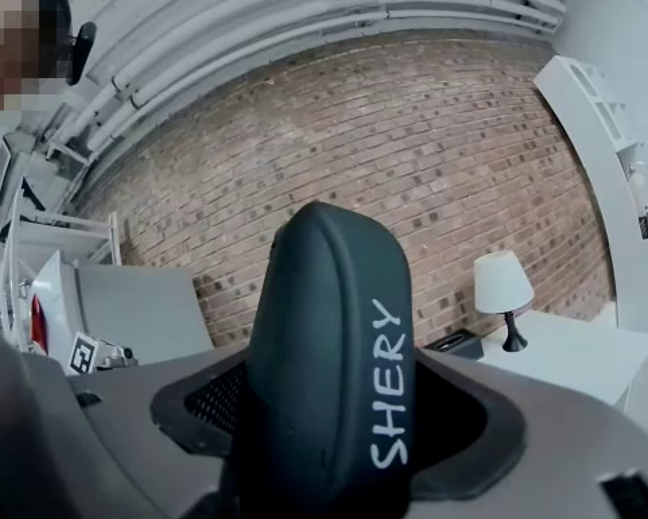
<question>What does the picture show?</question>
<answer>A wide-angle view of a room with a brick wall, a white-shaded lamp on a white surface, white pipes, and a dark device labelled "SHERY" in the foreground.</answer>
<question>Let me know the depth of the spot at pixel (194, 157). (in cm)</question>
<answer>Roughly 95.0 cm.</answer>
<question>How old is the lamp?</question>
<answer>The photo can't show the lamp's age.</answer>
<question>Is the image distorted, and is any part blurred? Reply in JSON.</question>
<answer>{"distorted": true, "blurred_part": true}</answer>
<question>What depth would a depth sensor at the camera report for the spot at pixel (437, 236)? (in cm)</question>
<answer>Roughly 78.0 cm.</answer>
